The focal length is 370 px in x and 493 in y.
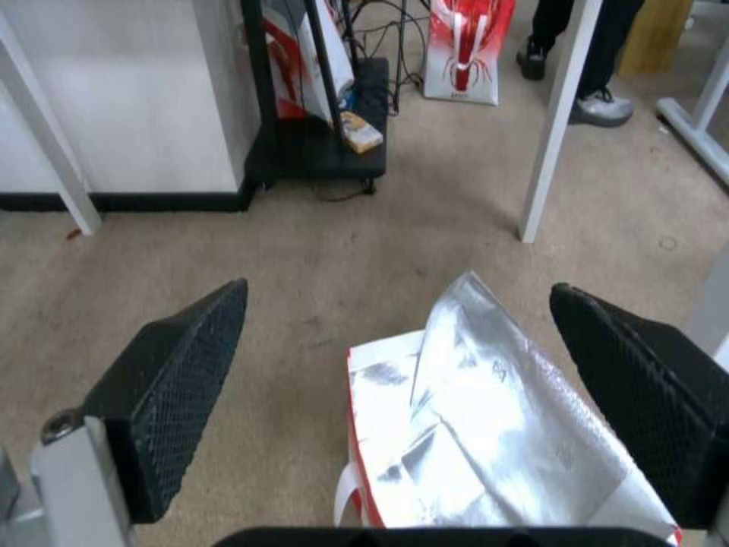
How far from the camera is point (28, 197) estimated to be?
3.464ft

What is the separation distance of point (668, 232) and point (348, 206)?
868 mm

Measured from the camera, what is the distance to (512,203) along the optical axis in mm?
1063

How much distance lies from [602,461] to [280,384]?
1.796 feet

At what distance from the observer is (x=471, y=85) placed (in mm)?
1383

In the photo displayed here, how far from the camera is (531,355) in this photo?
0.42 m

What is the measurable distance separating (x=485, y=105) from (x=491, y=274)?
2.406 ft

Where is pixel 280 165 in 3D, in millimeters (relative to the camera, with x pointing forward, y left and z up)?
(1059, 249, 237)

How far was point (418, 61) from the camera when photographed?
1680 mm

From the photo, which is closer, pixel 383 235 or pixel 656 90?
pixel 383 235

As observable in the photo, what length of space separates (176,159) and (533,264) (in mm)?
954

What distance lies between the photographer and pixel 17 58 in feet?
2.79

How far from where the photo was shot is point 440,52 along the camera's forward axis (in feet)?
4.44

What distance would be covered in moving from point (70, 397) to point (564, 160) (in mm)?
1390

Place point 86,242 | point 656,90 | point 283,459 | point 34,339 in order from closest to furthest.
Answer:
point 283,459 < point 34,339 < point 86,242 < point 656,90

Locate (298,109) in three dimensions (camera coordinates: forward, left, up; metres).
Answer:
(1.191, 0.224, 0.405)

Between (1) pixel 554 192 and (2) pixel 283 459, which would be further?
(1) pixel 554 192

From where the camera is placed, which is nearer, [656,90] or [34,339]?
[34,339]

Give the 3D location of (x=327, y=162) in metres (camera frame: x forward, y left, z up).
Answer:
(1.066, 0.114, 0.244)

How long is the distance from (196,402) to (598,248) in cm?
107.4

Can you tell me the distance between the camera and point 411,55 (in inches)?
68.17

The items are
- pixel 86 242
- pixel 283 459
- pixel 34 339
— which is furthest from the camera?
pixel 86 242

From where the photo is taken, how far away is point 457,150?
1231mm
